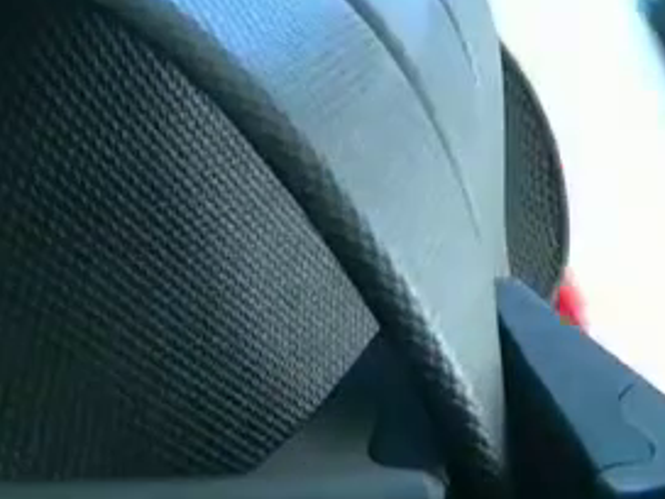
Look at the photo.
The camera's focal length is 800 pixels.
Estimate the distance between the camera and pixel <182, 20>. Measure in cm.
7.1
Estimate the distance between the camera and pixel <358, 461>. Measure in cm.
6.2
Estimate the distance between the camera and pixel <551, 375>. Measure in cm.
7.6
Estimate the distance between the camera and pixel <385, 260>. Measure in cm.
7.2
